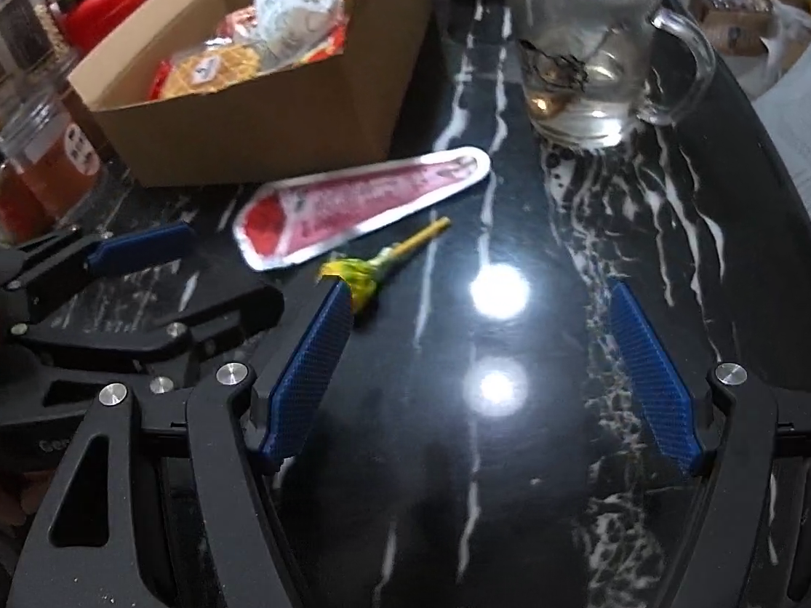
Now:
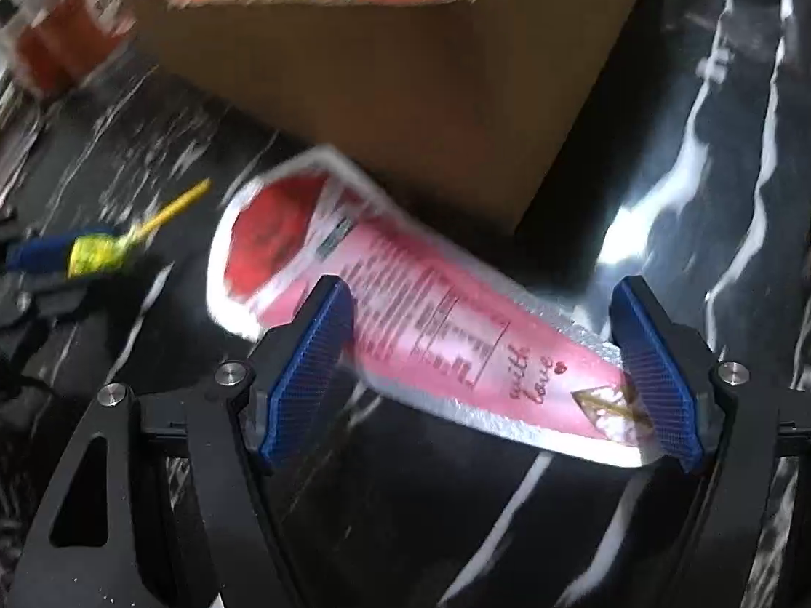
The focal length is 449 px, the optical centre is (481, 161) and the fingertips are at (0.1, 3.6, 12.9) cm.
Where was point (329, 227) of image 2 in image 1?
[290, 205]
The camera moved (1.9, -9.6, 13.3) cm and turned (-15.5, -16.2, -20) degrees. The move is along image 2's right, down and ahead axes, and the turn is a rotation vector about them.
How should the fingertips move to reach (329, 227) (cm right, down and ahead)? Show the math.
In image 1: (290, 205)
Lens distortion: small
Corrected for the turn = (290, 205) rotated by (15.5, 16.2, 20) degrees = (440, 42)
Parallax in y = 42 − 227 = -185 px
Pixels from centre = 42 − 161 = -119 px
Depth = (focal length × move down − pixels from centre × move ahead) ÷ parallax = (449 × (-9.6) − (-119) × 13.3) ÷ (-185) = (-4310.4 − (-1582.7)) ÷ (-185) = -2727.7 ÷ (-185) = 14.7 cm
Right of the camera ≈ -5.3 cm
Down from the camera ≈ 2.3 cm
Offset = (right, down, depth) − fingertips = (-5.3, 2.3, 14.7) − (0.1, 3.6, 12.9) = (-5.4, -1.3, 1.8) cm
Would closing now pinch that exact spot? no
